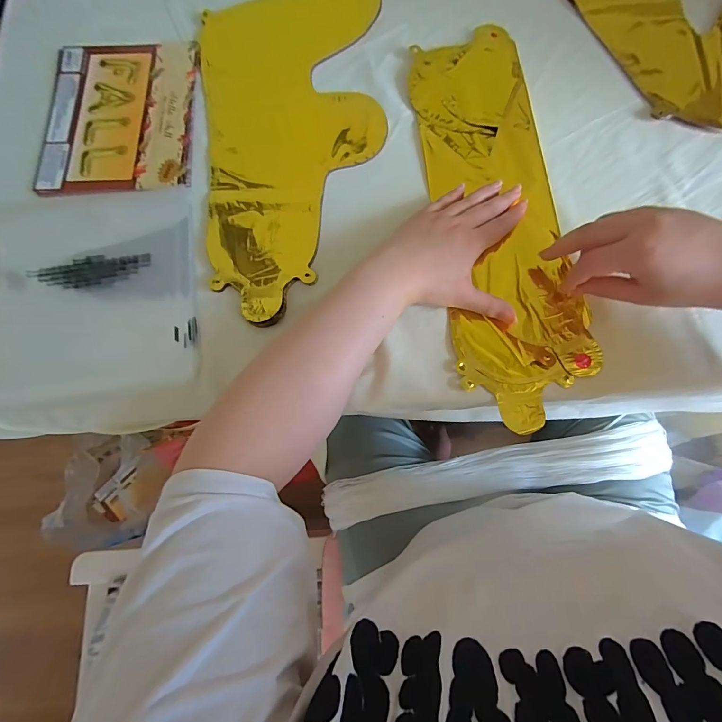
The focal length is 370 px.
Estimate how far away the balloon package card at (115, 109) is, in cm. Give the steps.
Edges: (47, 122), (191, 122)
Real size ≈ 16.1 cm
Size in pixels = 191 − 47 = 144 px
Distance from the camera = focal length × real size / size in pixels = 370 × 16.1 / 144 = 41.4 cm
